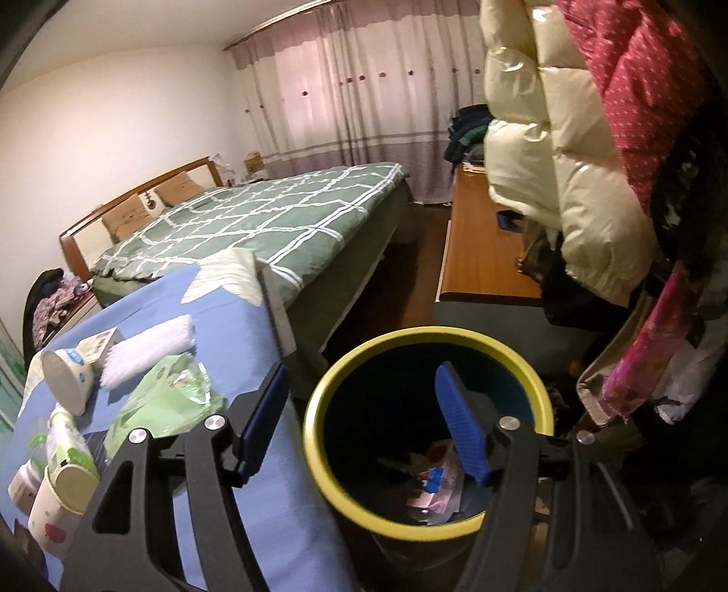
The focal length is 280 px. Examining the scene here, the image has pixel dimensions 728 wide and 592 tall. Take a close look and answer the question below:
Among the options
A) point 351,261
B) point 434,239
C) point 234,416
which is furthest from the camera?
point 434,239

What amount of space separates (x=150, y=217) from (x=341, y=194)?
1839 millimetres

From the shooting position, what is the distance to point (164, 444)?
61 mm

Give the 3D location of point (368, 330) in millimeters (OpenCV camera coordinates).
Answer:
(40, 177, 1534)

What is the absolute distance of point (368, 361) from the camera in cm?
32.0

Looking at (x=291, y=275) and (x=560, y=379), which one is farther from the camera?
(x=291, y=275)

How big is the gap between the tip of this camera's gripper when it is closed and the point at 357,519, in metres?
0.135

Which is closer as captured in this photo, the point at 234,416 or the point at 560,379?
the point at 234,416

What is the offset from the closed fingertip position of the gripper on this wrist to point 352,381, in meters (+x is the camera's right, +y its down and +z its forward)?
(-0.011, 0.058, 0.180)

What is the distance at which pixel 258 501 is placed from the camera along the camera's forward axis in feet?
0.473

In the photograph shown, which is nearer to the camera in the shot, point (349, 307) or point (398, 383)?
point (398, 383)

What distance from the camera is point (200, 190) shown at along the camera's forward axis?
236.0 cm

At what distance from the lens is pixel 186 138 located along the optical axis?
7.444 ft

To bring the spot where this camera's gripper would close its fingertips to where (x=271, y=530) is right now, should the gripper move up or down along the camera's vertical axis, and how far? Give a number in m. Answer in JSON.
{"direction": "down", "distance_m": 0.112}

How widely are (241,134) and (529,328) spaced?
3817 mm

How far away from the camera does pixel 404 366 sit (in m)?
0.338

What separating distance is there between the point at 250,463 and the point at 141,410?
222 mm

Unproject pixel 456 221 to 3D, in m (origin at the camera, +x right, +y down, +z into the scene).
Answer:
(0.338, -0.272, 0.924)

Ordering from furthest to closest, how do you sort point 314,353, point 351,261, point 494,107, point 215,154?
point 215,154 > point 351,261 > point 314,353 > point 494,107

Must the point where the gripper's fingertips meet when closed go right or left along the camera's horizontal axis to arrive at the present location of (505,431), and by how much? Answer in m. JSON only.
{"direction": "right", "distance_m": 0.042}

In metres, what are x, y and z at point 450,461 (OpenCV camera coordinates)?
(0.135, 0.246, 0.354)

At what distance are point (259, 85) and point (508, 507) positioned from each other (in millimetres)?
3858

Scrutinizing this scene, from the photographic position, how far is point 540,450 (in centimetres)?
6.1

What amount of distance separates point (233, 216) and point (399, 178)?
3.782 feet

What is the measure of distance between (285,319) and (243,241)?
64.9 centimetres

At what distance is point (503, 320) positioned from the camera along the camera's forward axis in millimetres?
570

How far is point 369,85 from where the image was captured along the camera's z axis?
2279mm
